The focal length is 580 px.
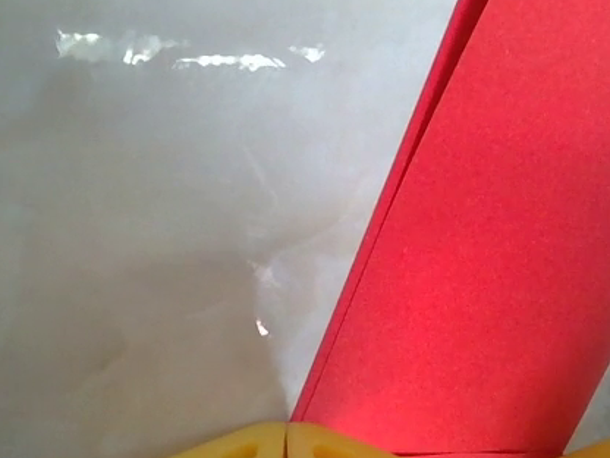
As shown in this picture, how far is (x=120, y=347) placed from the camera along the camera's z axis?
7.2cm

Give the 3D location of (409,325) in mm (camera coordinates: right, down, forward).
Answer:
(18, 17, 101)

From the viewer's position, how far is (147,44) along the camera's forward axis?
0.062 meters

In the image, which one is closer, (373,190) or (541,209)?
(373,190)

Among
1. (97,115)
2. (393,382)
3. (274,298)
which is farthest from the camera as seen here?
(393,382)

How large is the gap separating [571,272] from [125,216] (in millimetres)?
97

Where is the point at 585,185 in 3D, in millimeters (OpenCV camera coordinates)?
(55, -8, 115)

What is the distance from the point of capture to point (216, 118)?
0.226 feet

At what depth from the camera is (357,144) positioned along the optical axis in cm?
8.2

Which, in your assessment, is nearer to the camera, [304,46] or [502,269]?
[304,46]

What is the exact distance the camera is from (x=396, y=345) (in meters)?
0.101

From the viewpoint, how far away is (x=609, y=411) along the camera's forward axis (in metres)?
0.163

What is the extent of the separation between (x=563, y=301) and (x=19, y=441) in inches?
4.27

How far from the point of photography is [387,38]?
7.8 centimetres

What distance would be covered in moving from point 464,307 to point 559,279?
28 millimetres

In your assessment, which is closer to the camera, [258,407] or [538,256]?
[258,407]

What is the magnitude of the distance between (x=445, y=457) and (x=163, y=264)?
0.274 feet

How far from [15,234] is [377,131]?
49mm

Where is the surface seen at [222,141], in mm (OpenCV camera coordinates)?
(-10, -11, 70)

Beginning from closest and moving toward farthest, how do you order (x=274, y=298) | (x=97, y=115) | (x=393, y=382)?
(x=97, y=115)
(x=274, y=298)
(x=393, y=382)

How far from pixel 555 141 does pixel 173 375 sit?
0.252ft

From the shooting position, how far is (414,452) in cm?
11.7

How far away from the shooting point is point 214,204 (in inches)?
2.86
